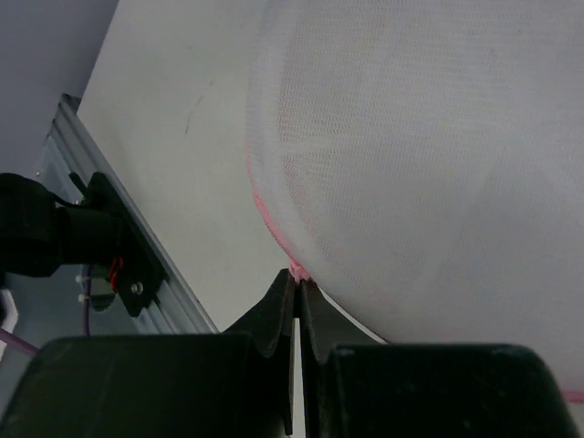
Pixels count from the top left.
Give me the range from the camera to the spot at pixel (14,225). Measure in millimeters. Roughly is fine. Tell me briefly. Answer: About 307 millimeters.
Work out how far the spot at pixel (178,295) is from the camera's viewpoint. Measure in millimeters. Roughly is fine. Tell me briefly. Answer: About 362 millimeters.
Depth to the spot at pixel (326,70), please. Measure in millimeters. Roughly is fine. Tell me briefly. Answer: Around 126 millimeters.
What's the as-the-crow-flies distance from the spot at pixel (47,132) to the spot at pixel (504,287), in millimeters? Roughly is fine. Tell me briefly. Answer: 689 millimeters
